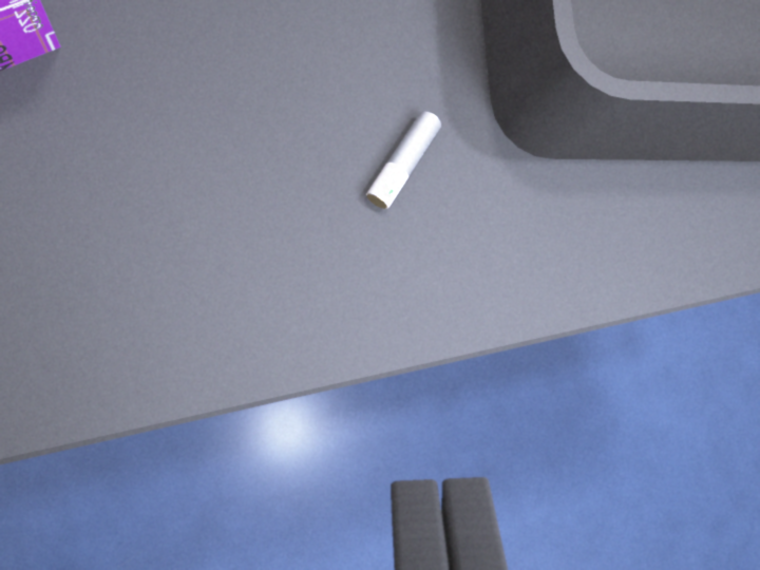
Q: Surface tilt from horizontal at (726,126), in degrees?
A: 90
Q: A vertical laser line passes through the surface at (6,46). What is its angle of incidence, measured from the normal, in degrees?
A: 90
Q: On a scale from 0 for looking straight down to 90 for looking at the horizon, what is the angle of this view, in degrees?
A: 16
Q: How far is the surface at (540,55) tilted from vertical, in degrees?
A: 0
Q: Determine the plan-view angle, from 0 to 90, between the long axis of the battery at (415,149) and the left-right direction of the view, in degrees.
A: 58
